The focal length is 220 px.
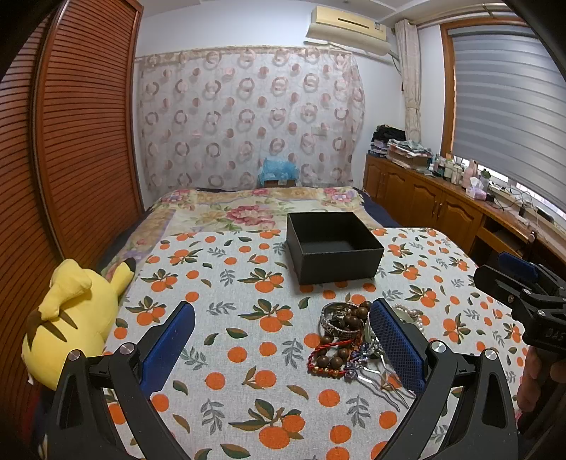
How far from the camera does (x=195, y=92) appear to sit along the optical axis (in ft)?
5.22

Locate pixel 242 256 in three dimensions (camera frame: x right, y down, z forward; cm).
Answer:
(-7.0, 2.6, 36.9)

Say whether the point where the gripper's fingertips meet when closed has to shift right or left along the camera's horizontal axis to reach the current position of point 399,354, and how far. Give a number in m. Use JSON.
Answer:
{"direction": "right", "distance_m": 0.049}

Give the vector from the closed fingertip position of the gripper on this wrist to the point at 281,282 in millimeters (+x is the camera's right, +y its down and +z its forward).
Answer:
(-2, 27, 186)

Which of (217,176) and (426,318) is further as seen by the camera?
(217,176)

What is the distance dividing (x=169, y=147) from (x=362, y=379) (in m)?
2.29

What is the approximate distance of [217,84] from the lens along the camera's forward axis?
5.226ft

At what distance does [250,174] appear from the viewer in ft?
6.96

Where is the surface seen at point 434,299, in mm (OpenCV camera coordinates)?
(243, 94, 278)

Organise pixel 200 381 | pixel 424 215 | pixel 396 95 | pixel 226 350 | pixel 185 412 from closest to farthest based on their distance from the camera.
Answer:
1. pixel 185 412
2. pixel 200 381
3. pixel 226 350
4. pixel 424 215
5. pixel 396 95

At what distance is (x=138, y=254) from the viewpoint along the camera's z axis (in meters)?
0.71

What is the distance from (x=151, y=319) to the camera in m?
0.24

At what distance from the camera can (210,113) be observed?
5.679 feet

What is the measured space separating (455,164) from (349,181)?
1.16 meters

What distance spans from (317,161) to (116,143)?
5.998 ft

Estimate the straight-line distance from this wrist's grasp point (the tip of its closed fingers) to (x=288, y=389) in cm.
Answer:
12.3

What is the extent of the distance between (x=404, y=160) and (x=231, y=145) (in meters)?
1.62

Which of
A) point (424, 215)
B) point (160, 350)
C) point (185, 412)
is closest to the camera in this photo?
point (160, 350)

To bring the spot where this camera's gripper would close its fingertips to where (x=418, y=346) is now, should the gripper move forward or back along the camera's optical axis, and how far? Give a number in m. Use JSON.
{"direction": "back", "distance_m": 0.067}

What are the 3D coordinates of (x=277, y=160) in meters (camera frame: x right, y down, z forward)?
(-0.052, -0.811, 2.093)

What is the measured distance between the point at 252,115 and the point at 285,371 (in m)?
2.12

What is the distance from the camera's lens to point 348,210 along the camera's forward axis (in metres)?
1.31

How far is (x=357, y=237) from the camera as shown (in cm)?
38.0

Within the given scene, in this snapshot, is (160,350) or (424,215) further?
(424,215)

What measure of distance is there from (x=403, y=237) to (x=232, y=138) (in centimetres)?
191.9

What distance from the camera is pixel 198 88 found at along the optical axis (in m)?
1.58
